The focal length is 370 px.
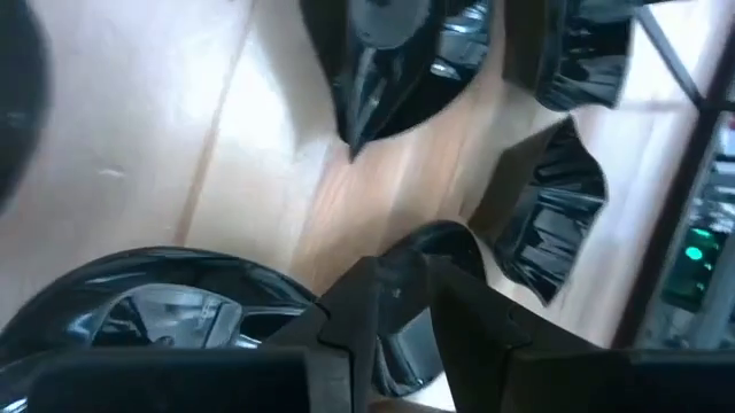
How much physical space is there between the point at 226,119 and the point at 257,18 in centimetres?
3.7

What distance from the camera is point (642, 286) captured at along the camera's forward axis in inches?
15.00

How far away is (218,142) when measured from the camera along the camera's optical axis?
0.442ft

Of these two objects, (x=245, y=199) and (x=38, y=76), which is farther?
(x=245, y=199)

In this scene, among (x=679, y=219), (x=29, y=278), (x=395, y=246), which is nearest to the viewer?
(x=29, y=278)

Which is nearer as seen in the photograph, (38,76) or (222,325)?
(38,76)

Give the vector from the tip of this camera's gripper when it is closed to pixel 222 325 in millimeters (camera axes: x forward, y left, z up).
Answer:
(20, 61, -23)

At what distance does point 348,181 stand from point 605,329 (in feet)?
1.080

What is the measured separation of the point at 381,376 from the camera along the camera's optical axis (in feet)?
0.555

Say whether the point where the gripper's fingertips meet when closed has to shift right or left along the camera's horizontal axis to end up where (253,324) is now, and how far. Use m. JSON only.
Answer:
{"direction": "left", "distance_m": 0.052}

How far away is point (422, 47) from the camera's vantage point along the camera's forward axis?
14.5 centimetres

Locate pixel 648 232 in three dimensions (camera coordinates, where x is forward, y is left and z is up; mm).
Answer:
(361, -273, -25)

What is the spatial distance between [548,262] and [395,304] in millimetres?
103

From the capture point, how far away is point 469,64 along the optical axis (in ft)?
0.520

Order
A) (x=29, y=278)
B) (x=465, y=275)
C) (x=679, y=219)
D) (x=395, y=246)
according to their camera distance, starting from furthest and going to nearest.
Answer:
1. (x=679, y=219)
2. (x=395, y=246)
3. (x=29, y=278)
4. (x=465, y=275)

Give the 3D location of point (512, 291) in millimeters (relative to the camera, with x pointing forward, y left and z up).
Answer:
(257, -100, -59)

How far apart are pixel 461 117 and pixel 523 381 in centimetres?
16.0

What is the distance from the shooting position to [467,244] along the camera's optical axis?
191 mm

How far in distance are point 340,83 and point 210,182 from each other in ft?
0.196

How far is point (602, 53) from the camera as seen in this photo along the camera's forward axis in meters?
0.190

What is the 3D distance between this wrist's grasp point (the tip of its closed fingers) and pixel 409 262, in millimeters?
69

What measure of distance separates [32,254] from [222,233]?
56 millimetres

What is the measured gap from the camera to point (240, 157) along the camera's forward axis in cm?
14.0

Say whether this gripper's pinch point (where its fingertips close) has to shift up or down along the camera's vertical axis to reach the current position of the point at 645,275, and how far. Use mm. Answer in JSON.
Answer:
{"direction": "down", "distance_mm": 53}

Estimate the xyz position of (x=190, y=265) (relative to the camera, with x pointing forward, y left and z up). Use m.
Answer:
(0.124, 0.059, -0.020)

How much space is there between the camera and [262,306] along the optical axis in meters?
0.134

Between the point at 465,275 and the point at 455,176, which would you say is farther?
the point at 455,176
